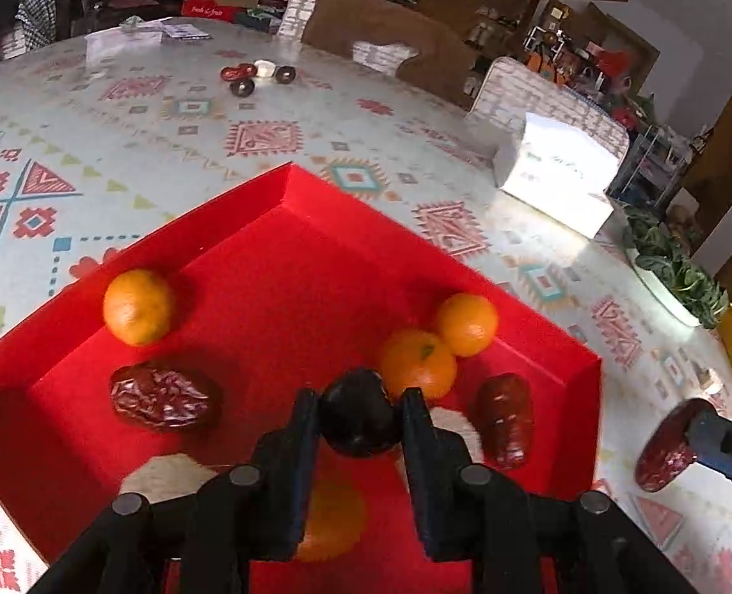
> need distance pixel (89, 440) to pixel (436, 263)
A) 10 cm
B) 20 cm
B) 20 cm
> need distance pixel (181, 304) to pixel (285, 257)
A) 21 cm
B) 4 cm
C) 12 cm
D) 7 cm
D) 7 cm
> need distance pixel (338, 572) to pixel (503, 30)
A) 376 cm
B) 1284 cm
C) 695 cm
A) 376 cm
> Give me the difference in range between pixel (533, 105) and pixel (285, 257), the first being farther.
A) 55 cm
B) 39 cm
A) 55 cm
> Please tell me the depth of pixel (338, 572) as seen from the camera.
A) 12 cm
B) 6 cm
C) 3 cm
A) 12 cm
> Which of pixel (436, 263) and pixel (181, 304) is at the front, depth-wise?
A) pixel (436, 263)
B) pixel (181, 304)
B) pixel (181, 304)
